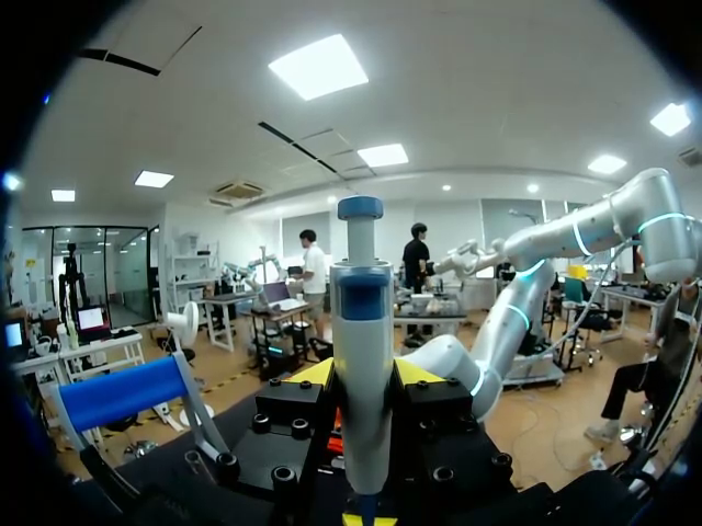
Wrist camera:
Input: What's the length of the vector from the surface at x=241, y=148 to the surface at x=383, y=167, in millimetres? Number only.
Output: 2117
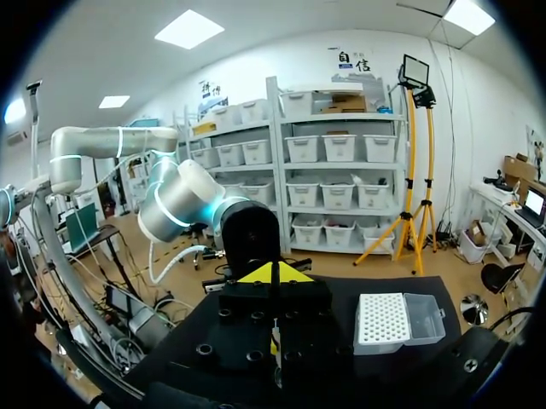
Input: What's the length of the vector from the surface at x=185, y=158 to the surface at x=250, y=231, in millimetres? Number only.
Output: 2492
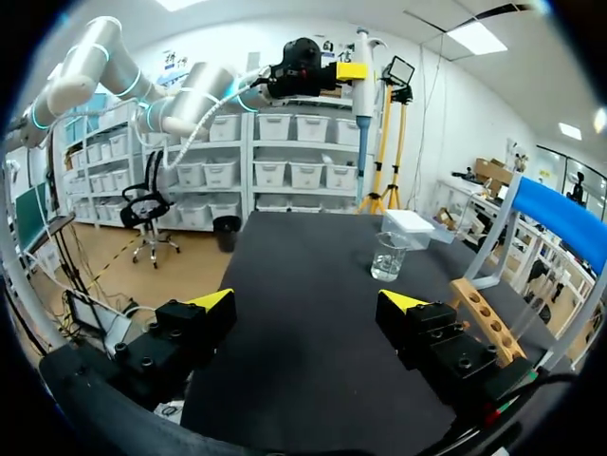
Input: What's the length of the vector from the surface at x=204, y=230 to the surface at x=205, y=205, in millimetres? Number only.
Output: 256
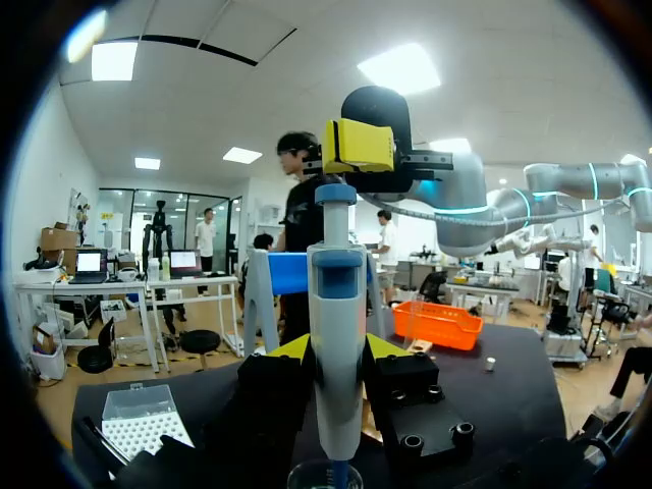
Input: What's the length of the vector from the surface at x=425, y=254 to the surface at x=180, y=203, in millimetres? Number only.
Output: 6134
